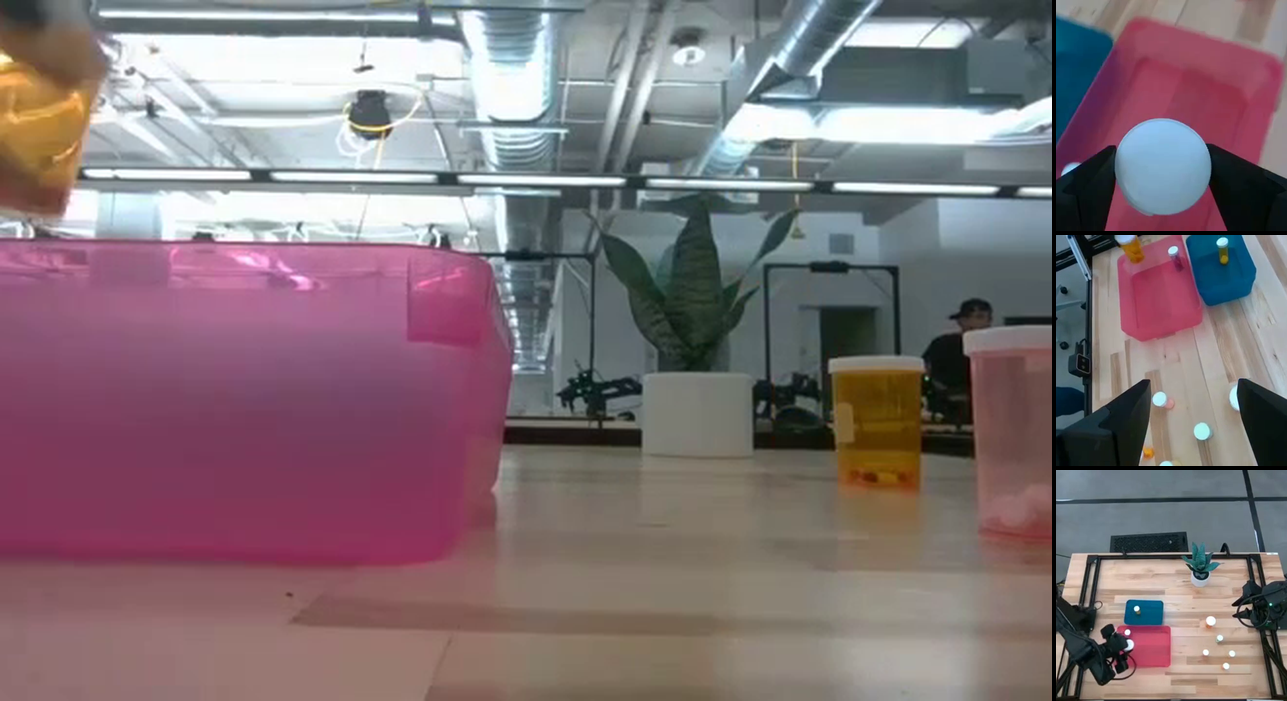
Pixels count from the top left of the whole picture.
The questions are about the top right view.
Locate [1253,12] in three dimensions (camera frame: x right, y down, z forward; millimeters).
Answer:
(130, -166, 357)

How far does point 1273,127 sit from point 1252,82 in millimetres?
66

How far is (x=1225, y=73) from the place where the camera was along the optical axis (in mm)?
299

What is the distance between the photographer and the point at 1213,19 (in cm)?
34.8

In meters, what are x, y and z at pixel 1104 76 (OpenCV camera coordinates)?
(-0.079, -0.046, 0.237)

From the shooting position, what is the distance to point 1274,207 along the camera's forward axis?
6.1 centimetres

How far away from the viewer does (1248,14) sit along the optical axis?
1.164 ft

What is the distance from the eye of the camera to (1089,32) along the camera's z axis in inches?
9.90

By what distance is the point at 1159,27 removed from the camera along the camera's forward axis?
0.27 meters

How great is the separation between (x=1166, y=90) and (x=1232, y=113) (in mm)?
94

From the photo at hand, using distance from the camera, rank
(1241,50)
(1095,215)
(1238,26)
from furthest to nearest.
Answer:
(1238,26)
(1241,50)
(1095,215)

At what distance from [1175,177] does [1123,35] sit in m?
0.21

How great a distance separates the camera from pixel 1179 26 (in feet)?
1.11

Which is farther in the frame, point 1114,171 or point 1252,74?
point 1252,74

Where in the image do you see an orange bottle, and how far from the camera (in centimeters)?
(1162, 165), 9.4 centimeters

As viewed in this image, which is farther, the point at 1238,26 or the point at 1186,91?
the point at 1238,26

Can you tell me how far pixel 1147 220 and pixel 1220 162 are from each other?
0.622 feet

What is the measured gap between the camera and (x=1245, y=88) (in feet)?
0.99
